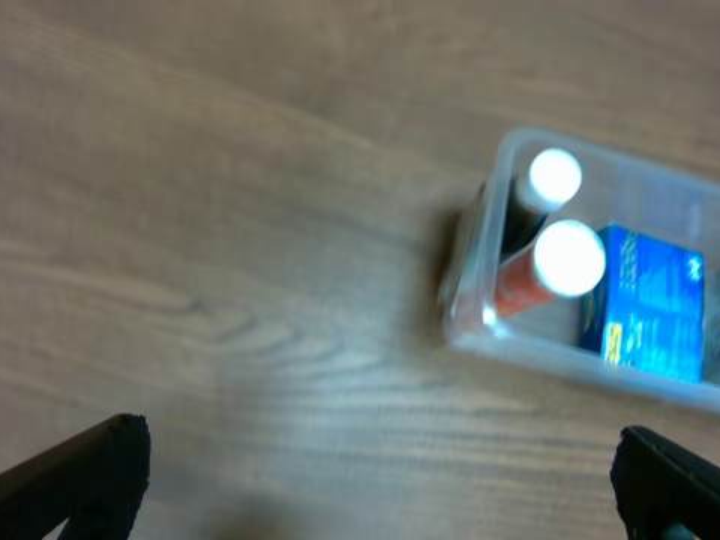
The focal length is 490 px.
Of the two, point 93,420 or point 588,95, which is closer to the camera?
point 93,420

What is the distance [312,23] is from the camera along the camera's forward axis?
399mm

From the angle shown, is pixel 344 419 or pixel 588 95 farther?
pixel 588 95

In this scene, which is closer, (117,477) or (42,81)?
(117,477)

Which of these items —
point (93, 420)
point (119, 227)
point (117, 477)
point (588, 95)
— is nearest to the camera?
point (117, 477)

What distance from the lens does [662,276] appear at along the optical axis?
35.0 cm

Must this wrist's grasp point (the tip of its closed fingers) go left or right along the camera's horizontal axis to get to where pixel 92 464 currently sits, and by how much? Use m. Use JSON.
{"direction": "left", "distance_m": 0.046}

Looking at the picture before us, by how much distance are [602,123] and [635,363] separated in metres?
0.219

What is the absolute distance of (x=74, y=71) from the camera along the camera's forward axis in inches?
13.95

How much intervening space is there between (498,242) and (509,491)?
0.178m

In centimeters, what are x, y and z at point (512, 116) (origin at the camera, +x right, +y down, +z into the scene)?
(12.9, -13.0, 40.8)

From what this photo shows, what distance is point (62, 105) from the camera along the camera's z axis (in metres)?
0.346

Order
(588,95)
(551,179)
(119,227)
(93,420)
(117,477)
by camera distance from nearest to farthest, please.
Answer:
(117,477)
(551,179)
(93,420)
(119,227)
(588,95)

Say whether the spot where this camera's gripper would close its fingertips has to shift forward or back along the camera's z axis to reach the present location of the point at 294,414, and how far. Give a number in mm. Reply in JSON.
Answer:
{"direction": "forward", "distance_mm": 221}

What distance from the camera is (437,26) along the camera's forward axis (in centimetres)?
42.0

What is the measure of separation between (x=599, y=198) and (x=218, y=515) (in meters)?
0.319

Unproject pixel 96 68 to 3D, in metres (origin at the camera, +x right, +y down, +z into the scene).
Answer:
(-0.190, -0.146, 0.358)

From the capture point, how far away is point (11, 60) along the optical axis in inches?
13.73

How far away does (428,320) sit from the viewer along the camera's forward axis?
348 mm

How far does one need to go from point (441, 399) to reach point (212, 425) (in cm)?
15.1

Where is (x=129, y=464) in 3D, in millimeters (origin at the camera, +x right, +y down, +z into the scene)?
(-42, 36, 90)

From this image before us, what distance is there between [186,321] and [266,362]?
58 mm

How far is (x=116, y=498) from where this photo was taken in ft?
0.283

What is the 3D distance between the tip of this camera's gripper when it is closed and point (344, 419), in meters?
0.235

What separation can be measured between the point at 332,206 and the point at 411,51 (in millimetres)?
159

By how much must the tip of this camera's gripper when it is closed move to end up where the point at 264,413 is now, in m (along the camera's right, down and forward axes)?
(-0.064, 0.057, 0.218)

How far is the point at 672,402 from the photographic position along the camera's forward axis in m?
0.362
